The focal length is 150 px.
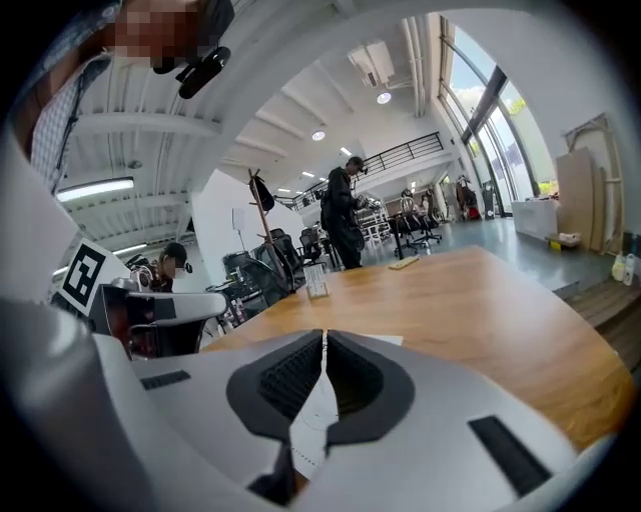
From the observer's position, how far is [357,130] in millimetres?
4339

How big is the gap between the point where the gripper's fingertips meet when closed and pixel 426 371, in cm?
7.7

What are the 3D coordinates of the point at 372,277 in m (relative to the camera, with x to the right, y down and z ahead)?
(0.229, 0.095, 0.692)

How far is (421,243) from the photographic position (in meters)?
2.65

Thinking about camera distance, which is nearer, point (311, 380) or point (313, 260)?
point (311, 380)

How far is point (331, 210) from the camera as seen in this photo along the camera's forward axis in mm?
1655

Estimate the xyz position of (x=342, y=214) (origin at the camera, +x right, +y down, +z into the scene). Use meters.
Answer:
(0.208, -0.485, 1.661)

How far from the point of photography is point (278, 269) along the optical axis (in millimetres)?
968

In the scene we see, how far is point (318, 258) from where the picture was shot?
13.793 feet

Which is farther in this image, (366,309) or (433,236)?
(433,236)

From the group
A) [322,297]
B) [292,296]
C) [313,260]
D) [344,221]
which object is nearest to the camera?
[322,297]

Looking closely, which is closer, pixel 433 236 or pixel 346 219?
pixel 346 219

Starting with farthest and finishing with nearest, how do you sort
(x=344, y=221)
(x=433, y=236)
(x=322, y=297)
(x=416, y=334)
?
(x=433, y=236) > (x=344, y=221) > (x=322, y=297) > (x=416, y=334)

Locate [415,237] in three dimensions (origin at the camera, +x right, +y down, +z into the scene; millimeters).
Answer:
(1929, -420, 2892)

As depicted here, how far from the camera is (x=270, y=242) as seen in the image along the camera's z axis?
106.3 cm

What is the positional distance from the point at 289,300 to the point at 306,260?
3513mm

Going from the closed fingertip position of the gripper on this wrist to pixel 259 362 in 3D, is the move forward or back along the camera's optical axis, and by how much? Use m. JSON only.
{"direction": "back", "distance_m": 0.049}

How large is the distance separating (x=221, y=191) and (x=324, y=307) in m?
3.91

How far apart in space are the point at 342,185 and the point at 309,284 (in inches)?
50.93

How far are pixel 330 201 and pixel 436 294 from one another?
1511 mm

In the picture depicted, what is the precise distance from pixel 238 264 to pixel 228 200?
5.395 feet

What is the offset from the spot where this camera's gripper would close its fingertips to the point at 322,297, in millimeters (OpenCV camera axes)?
(0, 123, 543)

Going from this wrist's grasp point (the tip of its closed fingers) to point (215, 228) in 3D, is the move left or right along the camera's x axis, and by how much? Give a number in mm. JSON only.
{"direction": "left", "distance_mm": 2330}

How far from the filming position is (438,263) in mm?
554

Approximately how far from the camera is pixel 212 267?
266.9 centimetres

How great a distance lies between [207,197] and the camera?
2718 millimetres

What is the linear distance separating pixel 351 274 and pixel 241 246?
326.4cm
